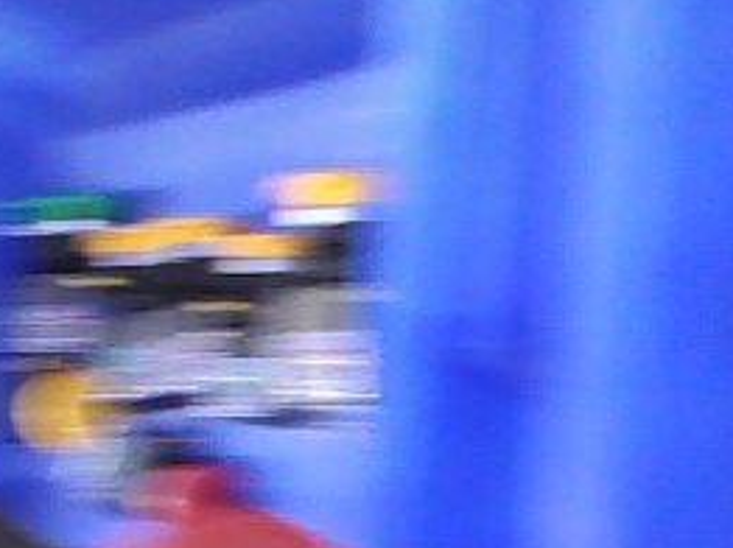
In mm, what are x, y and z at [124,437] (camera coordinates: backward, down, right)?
(-579, 70, -103)

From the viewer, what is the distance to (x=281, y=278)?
0.532 m

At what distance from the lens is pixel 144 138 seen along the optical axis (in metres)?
0.662

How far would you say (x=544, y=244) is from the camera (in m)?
0.305

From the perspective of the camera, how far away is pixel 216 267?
55.8cm

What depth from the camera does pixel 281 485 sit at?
1.731 ft

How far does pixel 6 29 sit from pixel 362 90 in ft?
0.705

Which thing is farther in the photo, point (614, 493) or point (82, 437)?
point (82, 437)

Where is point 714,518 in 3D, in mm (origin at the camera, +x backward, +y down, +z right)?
(-258, 46, 65)

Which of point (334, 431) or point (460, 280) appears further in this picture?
point (334, 431)

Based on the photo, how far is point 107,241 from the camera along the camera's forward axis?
607 millimetres

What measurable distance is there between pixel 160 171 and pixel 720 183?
16.04 inches

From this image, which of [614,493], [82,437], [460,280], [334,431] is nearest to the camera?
[614,493]

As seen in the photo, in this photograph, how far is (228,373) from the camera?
0.538m

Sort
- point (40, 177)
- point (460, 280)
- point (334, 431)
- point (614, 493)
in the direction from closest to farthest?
point (614, 493)
point (460, 280)
point (334, 431)
point (40, 177)

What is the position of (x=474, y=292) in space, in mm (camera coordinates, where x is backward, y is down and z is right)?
(-296, 4, 23)

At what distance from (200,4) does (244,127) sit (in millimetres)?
65

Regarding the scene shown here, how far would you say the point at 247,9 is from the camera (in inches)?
24.58

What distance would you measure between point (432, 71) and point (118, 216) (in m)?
0.361

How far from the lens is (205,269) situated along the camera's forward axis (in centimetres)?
56.2

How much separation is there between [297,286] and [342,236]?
0.026m

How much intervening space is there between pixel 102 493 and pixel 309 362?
0.131 metres

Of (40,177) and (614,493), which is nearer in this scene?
(614,493)
